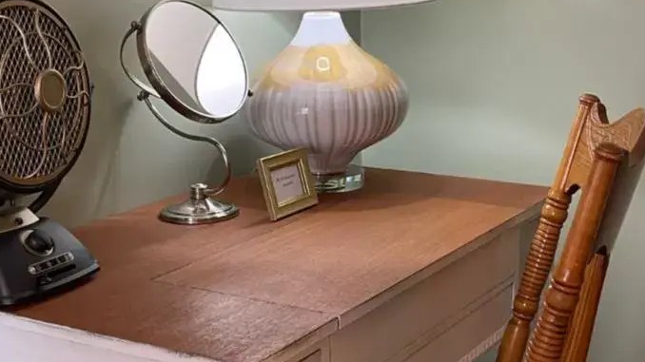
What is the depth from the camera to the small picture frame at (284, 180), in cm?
153.7
